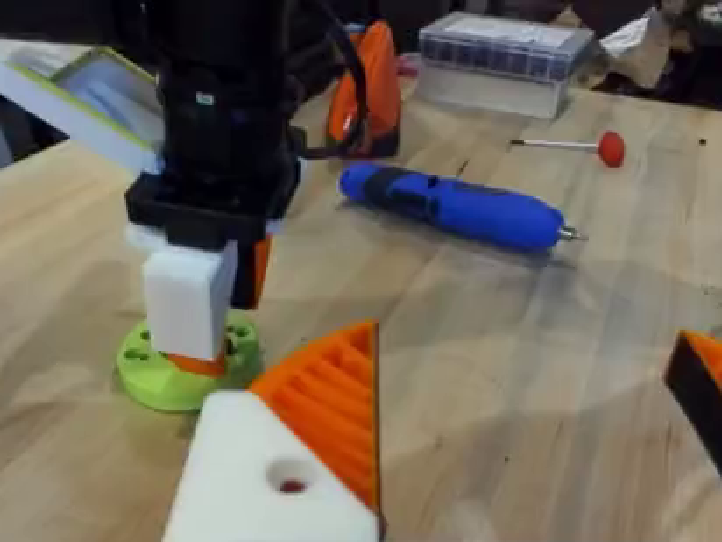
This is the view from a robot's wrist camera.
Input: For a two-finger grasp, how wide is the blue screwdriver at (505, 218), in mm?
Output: around 45mm
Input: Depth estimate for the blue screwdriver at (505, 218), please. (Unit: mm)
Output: around 528mm
